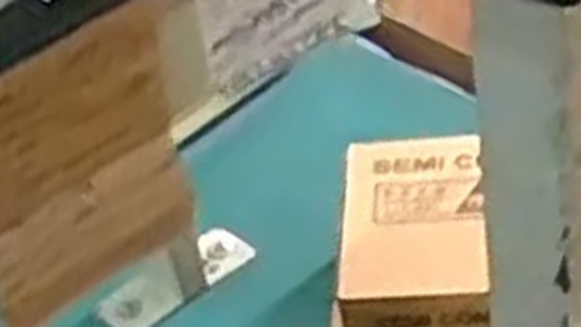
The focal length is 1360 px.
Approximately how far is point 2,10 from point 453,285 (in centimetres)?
41.7

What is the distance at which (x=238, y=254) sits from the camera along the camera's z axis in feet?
3.385

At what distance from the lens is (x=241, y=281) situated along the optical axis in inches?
40.57

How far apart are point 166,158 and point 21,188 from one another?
5.6 centimetres

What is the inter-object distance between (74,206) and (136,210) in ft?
0.121

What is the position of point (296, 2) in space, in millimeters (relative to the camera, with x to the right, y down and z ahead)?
(3, -60, 511)

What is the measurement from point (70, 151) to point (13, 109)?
0.094ft

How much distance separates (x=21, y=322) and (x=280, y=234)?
22.45 inches

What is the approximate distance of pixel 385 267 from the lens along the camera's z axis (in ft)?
2.709

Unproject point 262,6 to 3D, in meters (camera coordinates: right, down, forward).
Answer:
(-0.010, -0.058, 0.502)

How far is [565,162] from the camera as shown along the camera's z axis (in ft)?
1.927

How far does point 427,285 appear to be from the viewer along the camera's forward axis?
2.628 feet

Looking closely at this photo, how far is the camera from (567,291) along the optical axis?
2.072 ft

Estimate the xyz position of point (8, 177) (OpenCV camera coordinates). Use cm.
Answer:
(-9.1, 0.5, 44.7)

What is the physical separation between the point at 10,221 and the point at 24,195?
0.44 inches

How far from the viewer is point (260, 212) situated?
3.415 feet

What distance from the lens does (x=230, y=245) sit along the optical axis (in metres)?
1.032

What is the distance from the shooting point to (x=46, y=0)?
43.8 cm
